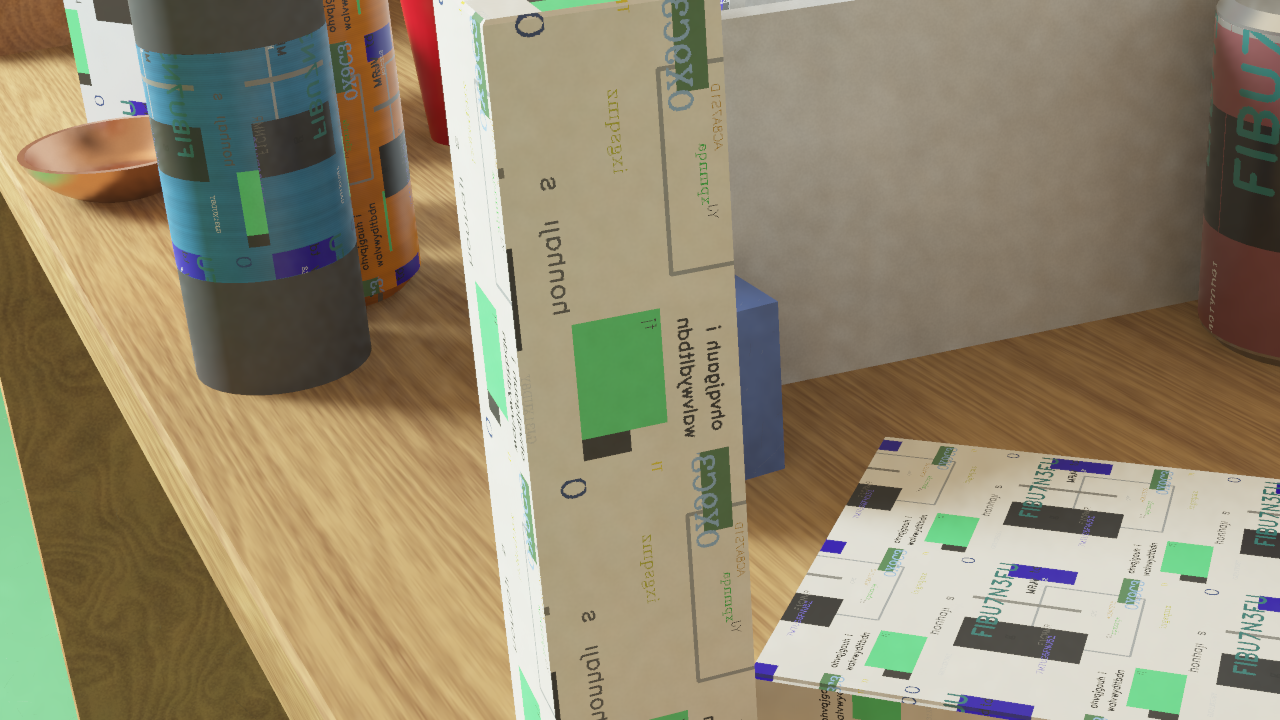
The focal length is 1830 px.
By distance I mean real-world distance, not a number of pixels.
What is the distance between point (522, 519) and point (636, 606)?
0.091 ft

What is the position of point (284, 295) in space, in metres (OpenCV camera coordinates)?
(-0.115, -0.021, 0.591)

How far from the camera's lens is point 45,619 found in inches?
75.83

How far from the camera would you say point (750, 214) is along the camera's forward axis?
557 mm

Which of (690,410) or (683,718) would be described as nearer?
(690,410)

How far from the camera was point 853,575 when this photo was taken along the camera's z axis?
448 millimetres

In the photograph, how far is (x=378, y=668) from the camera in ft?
1.476

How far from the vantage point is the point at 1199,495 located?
473mm

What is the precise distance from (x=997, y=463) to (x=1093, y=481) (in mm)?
27

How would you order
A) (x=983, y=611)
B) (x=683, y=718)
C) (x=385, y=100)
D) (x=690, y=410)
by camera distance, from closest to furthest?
1. (x=690, y=410)
2. (x=683, y=718)
3. (x=983, y=611)
4. (x=385, y=100)

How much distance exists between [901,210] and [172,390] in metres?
0.248

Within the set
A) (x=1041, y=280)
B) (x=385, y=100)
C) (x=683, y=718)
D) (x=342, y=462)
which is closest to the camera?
(x=683, y=718)

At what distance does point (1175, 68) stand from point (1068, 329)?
0.298 ft

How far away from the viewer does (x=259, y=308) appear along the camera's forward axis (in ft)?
1.939

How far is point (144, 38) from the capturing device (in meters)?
0.565

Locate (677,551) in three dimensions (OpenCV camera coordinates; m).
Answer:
(0.007, 0.037, 0.351)

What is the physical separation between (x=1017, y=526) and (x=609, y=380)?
170mm

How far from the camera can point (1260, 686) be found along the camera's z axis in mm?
395

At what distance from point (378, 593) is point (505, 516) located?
0.416 feet

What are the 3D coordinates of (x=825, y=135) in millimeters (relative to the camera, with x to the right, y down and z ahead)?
(56, -68, 555)

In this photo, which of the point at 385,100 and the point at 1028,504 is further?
the point at 385,100

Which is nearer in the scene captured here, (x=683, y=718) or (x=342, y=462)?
(x=683, y=718)

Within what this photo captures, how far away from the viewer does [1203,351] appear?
584 millimetres
